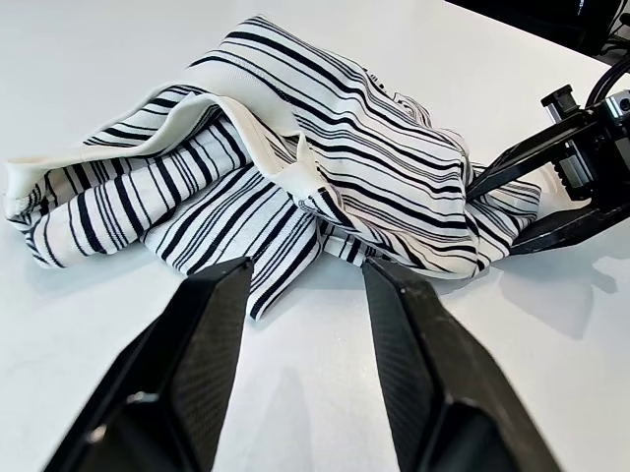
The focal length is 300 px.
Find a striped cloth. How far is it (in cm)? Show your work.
Location: (370, 181)
Endpoints: (101, 129), (518, 232)
Apparent size = sqrt((518 - 101)^2 + (232 - 129)^2) = 430 px
Actual size ≈ 25.4 cm
Distance = focal length * actual size / apparent size = 300 * 25.4 / 430 = 17.7 cm
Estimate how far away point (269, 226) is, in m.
0.158
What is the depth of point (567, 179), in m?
0.185
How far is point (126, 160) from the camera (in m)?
0.161
